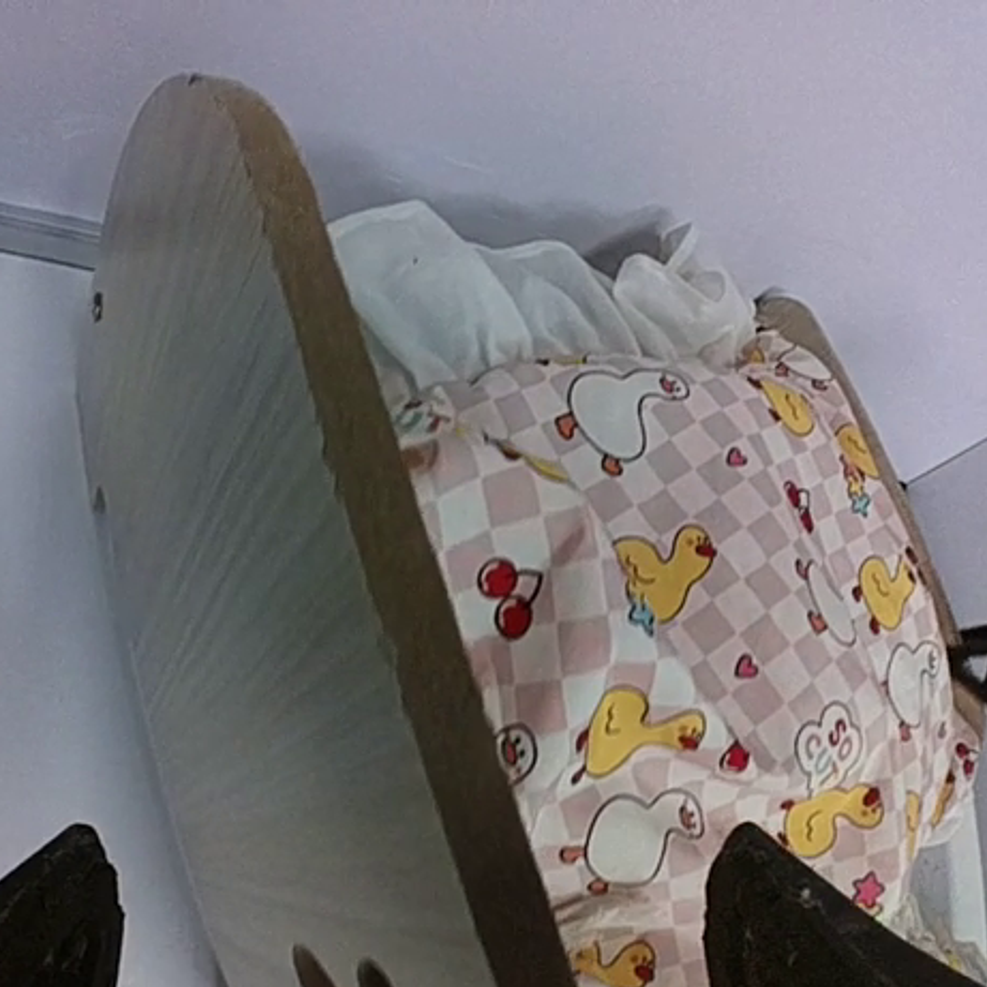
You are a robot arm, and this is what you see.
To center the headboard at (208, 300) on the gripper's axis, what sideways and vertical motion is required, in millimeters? Left 43 mm, up 64 mm.
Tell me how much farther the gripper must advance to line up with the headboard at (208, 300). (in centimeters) 8.5 cm.
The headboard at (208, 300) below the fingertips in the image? No.
